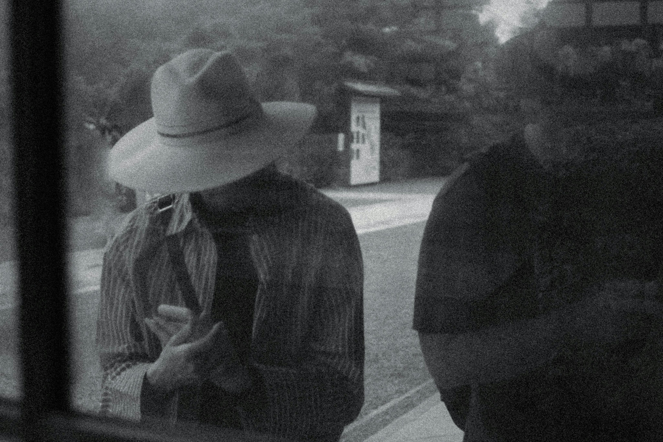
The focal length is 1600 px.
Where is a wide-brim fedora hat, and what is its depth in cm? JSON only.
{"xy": [205, 129], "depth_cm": 275.8}
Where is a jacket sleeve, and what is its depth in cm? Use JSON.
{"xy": [120, 337], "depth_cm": 285.1}
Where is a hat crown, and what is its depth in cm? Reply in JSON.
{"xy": [200, 93], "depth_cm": 276.3}
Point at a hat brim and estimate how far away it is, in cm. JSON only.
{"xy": [207, 151], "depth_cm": 274.4}
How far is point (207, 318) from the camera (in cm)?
271.0
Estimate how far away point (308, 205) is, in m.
2.67
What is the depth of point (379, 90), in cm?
255.2
